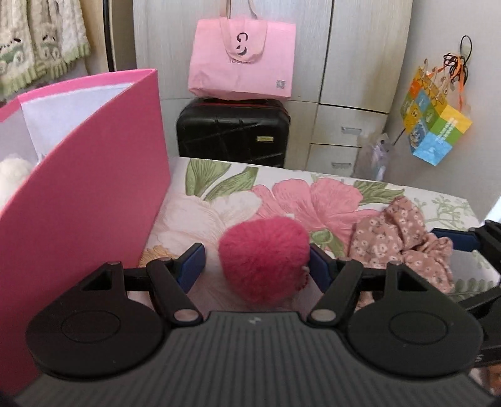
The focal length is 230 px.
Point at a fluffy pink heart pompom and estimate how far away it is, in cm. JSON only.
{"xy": [263, 260], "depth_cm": 12.8}
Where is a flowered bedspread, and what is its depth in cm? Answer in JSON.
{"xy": [219, 194], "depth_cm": 21.1}
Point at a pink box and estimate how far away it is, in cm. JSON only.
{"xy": [84, 188], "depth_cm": 8.7}
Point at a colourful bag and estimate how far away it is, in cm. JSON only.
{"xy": [435, 125], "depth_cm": 46.0}
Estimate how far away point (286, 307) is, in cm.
13.7
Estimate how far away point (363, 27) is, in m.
0.626
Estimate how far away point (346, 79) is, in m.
0.776
